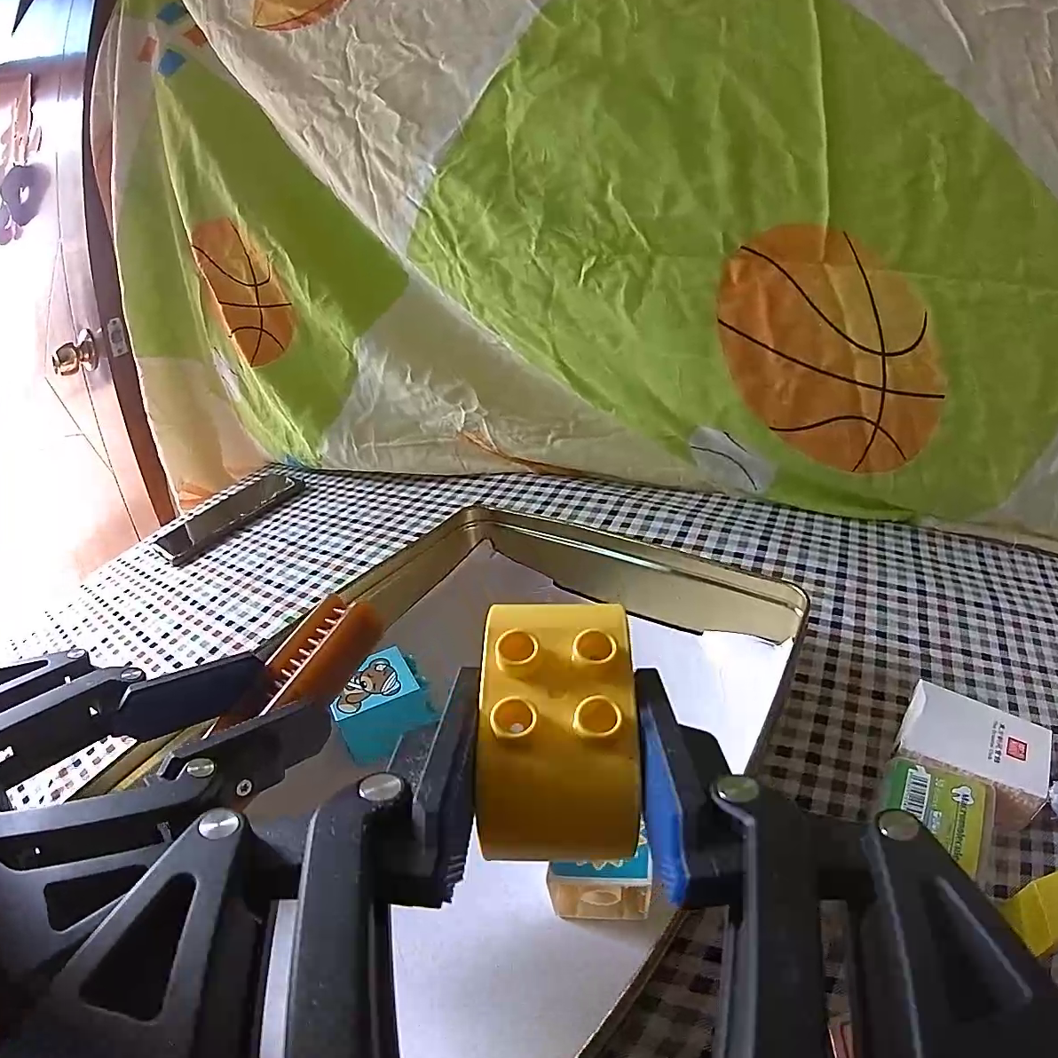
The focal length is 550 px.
Question: is the yellow toy brick located at [555, 762] more than 0.07 m across
A: No B: Yes
Answer: A

Question: Select right or left: where is the yellow toy brick located at [555, 762] relative to the white box located at [954, 730] in the photo?
A: right B: left
Answer: B

Question: When the yellow toy brick located at [555, 762] is moved over to the white box located at [954, 730], does it end up farther from the camera or closer to it?
A: closer B: farther
Answer: B

